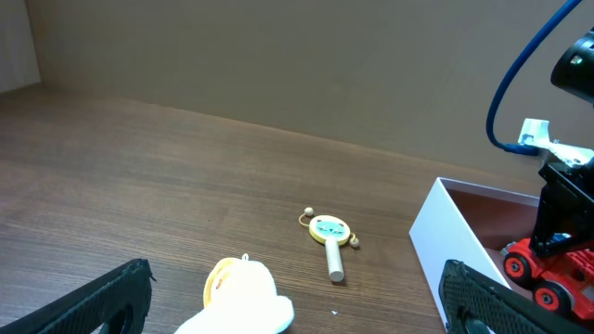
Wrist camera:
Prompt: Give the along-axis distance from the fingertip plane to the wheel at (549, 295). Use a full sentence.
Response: The forward distance from the fingertips along the gripper's axis to the wheel at (549, 295) is 15.4 centimeters.

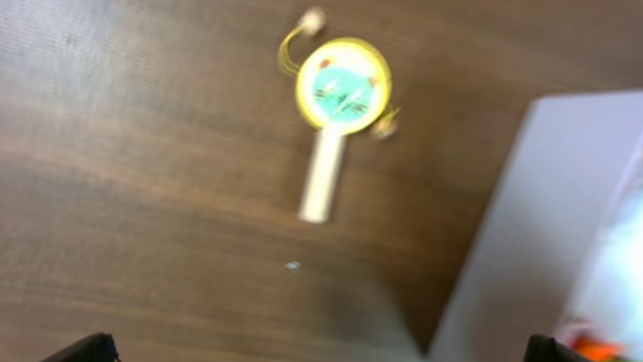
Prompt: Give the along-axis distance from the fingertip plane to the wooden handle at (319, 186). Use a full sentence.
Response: The forward distance from the fingertips along the gripper's axis to the wooden handle at (319, 186) is 14.8 centimeters.

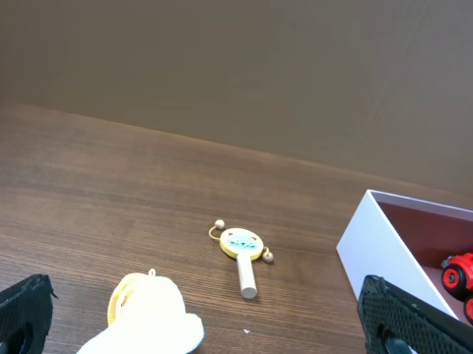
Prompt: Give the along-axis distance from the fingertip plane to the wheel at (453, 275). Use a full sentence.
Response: The forward distance from the fingertips along the gripper's axis to the wheel at (453, 275) is 21.1 centimeters.

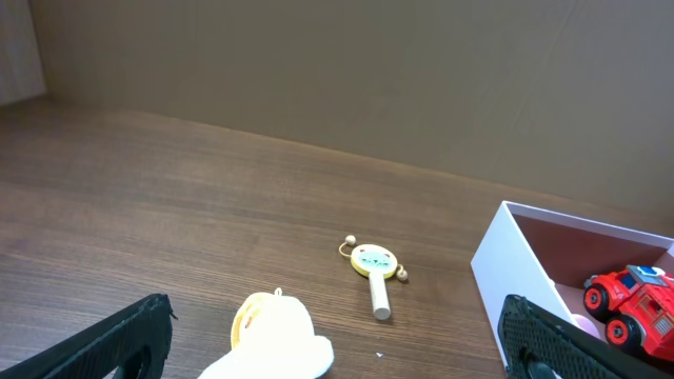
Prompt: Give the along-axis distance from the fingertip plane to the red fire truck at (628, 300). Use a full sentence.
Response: The forward distance from the fingertips along the gripper's axis to the red fire truck at (628, 300) is 18.4 centimeters.

